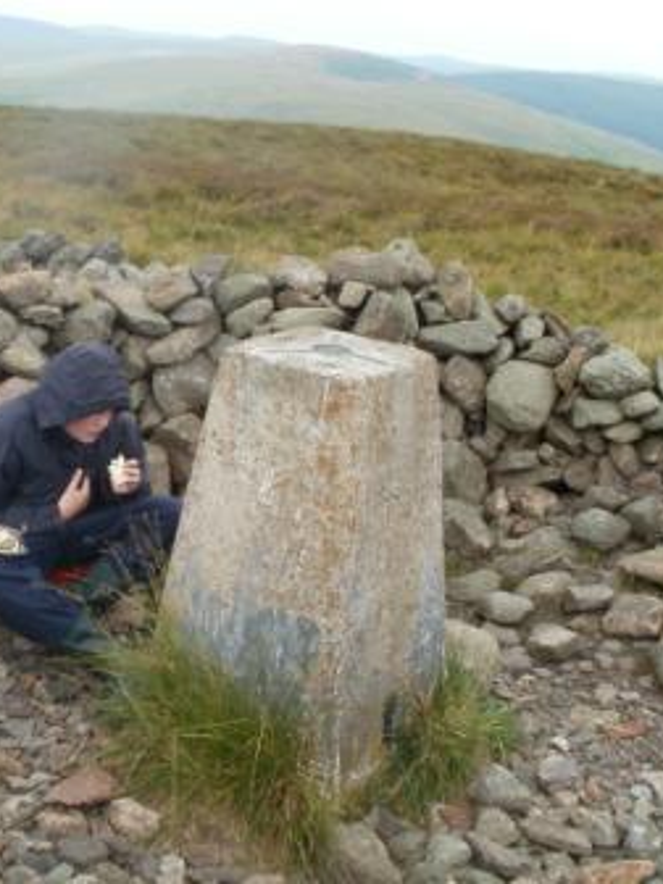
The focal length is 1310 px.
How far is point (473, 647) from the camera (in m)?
6.277
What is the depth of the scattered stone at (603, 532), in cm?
782.8
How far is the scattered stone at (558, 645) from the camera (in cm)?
682.0
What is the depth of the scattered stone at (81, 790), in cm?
516.0
